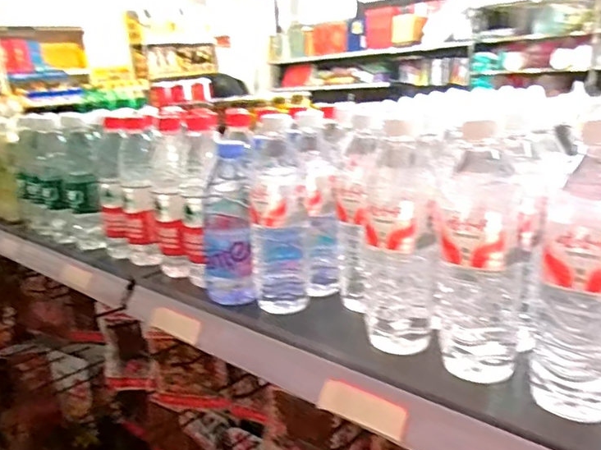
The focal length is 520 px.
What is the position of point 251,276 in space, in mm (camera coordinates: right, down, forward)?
(-60, 63, 630)

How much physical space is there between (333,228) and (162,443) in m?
0.799

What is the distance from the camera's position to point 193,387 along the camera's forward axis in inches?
40.56

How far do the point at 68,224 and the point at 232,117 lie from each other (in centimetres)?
37.7

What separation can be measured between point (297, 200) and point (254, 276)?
0.384ft

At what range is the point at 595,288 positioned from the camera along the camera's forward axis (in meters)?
0.369

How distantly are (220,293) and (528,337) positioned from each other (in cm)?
35.8

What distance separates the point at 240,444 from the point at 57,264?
0.528 meters

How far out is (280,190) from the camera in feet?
1.845

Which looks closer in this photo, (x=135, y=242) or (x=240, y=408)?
(x=135, y=242)

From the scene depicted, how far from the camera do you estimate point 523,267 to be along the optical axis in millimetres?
446

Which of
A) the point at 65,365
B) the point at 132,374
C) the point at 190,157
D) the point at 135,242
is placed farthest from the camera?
the point at 65,365

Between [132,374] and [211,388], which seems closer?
[211,388]

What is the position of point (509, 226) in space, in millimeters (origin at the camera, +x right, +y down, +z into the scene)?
(165, 1, 414)

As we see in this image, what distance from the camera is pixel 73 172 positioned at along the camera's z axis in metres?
0.864

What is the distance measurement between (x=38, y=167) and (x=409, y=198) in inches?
29.57

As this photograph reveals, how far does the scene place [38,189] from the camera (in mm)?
967

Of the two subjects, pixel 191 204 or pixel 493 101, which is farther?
pixel 493 101

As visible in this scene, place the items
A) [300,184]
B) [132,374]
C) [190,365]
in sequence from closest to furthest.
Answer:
[300,184] → [190,365] → [132,374]

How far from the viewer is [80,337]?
54.54 inches

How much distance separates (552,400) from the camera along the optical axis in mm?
425

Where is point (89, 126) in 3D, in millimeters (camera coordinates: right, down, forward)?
(-372, -174, 908)

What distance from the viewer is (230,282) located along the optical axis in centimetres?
63.9
